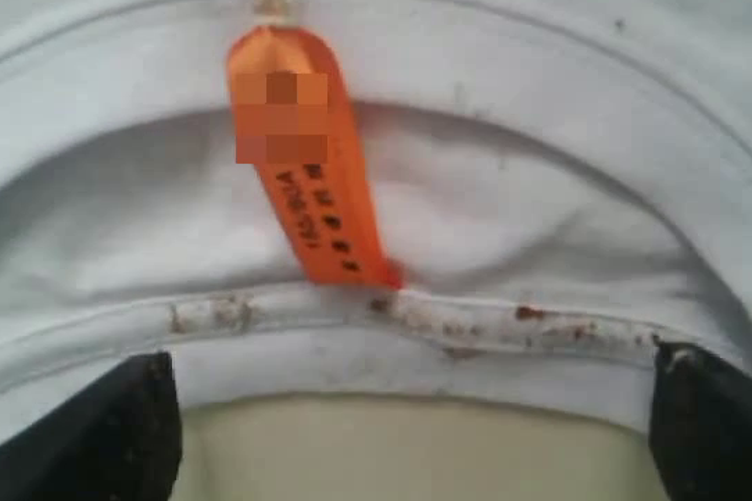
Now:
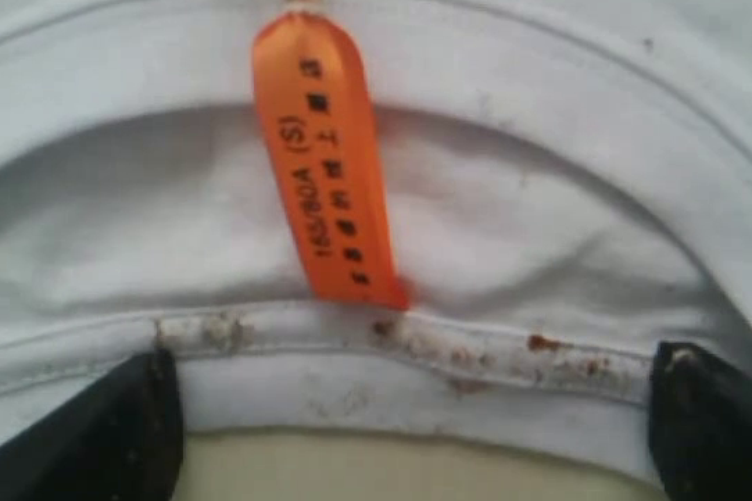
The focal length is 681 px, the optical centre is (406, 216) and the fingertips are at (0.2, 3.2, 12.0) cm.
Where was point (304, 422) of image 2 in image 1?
[316, 388]
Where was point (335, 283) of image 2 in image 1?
[327, 271]
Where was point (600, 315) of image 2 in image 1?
[584, 284]
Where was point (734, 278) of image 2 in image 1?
[712, 245]
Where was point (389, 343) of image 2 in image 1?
[386, 318]
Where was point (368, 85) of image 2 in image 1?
[345, 84]
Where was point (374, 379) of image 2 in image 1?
[376, 350]
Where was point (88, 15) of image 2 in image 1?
[74, 32]
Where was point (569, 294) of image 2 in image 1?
[554, 267]
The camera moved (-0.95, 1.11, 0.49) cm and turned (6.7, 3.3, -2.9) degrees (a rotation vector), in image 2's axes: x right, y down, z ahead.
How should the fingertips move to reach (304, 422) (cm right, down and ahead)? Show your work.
Match in image 1: (316, 388)
Lens distortion: small
With the camera's turn undone = (316, 388) rotated by (-6.7, -3.3, 2.9) degrees = (260, 472)
Parallax in y = 472 - 422 = 50 px
Pixels from centre = 472 - 216 = 256 px
Depth = (focal length * move down - pixels from centre * move ahead) / parallax = (681 * 1.11 - 256 * 0.49) / 50 = (755.91 - 125.44) / 50 = 630.47 / 50 = 12.6 cm
Right of the camera = (x - centre x) * depth / focal length = (304 - 406) * 12.6 / 681 = -1.9 cm
Down from the camera = (y - centre y) * depth / focal length = (422 - 216) * 12.6 / 681 = 3.8 cm
Offset = (right, down, depth) - fingertips = (-1.9, 3.8, 12.6) - (0.2, 3.2, 12.0) = (-2.1, 0.6, 0.6) cm
Between the fingers? maybe
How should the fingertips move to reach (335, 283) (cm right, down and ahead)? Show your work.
Match in image 1: (327, 271)
Lens distortion: small
With the camera's turn undone = (327, 271) rotated by (-6.7, -3.3, 2.9) degrees = (280, 348)
Parallax in y = 348 - 283 = 65 px
Pixels from centre = 348 - 216 = 132 px
Depth = (focal length * move down - pixels from centre * move ahead) / parallax = (681 * 1.11 - 132 * 0.49) / 65 = (755.91 - 64.68) / 65 = 691.23 / 65 = 10.6 cm
Right of the camera = (x - centre x) * depth / focal length = (335 - 406) * 10.6 / 681 = -1.1 cm
Down from the camera = (y - centre y) * depth / focal length = (283 - 216) * 10.6 / 681 = 1.0 cm
Offset = (right, down, depth) - fingertips = (-1.1, 1.0, 10.6) - (0.2, 3.2, 12.0) = (-1.3, -2.2, -1.4) cm
Between the fingers? no
